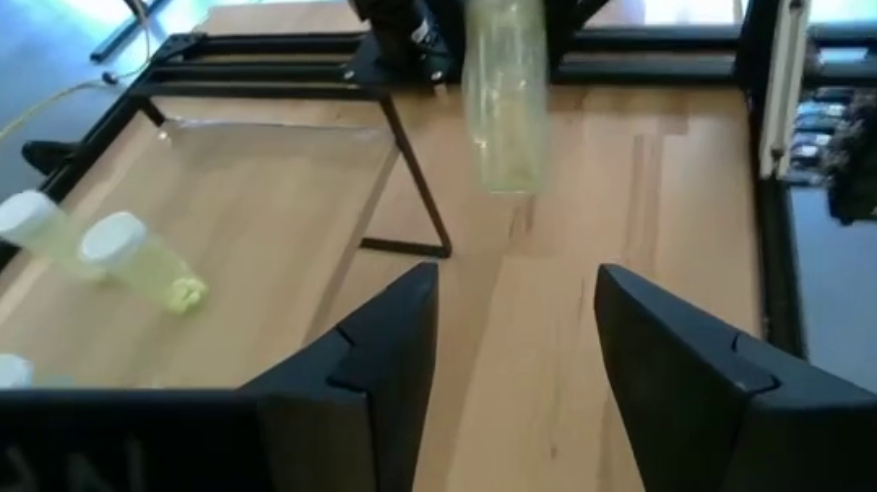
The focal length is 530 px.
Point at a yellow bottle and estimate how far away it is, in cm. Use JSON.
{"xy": [30, 221], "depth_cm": 26.1}
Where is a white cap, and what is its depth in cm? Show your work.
Location: (116, 234)
Edge pixels: (89, 261), (135, 216)
Span in the image = √((135 − 89)² + (261 − 216)²) = 64 px
True span ≈ 2.7 cm
Depth = focal length × true span ÷ span in the image = 530 × 2.7 ÷ 64 = 22.4 cm
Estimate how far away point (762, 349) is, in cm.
6.8
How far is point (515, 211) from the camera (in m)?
0.458
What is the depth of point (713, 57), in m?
0.508
